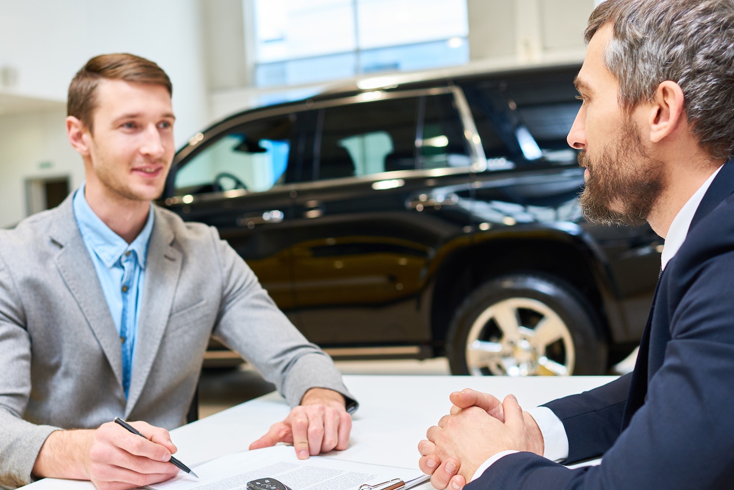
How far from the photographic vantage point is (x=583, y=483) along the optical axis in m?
0.79

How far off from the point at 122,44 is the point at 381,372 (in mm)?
8386

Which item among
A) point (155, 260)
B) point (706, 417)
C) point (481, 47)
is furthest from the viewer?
point (481, 47)

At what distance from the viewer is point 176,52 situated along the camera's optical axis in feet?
42.3

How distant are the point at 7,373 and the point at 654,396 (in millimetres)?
1166

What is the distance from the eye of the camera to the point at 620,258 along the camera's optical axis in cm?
353

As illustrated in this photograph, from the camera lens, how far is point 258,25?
1364 cm

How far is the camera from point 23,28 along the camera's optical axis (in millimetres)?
10440

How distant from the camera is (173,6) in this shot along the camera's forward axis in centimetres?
1296

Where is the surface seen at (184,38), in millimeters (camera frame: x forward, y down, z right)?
(13164, -3352, -2953)

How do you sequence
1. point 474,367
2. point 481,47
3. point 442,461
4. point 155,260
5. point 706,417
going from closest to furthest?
point 706,417 < point 442,461 < point 155,260 < point 474,367 < point 481,47

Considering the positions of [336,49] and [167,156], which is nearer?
[167,156]

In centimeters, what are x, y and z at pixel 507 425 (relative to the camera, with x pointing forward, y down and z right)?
(108, 25, 19)

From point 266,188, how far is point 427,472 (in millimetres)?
3354

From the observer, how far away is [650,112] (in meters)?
1.01

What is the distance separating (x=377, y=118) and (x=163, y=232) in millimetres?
2426

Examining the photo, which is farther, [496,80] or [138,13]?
[138,13]

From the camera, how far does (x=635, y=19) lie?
3.30ft

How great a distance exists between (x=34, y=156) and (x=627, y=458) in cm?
1226

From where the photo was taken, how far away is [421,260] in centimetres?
388

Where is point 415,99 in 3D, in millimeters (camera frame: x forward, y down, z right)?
(4080, -745, 252)

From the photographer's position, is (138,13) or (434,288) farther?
(138,13)

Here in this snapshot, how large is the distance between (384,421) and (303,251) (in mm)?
2691
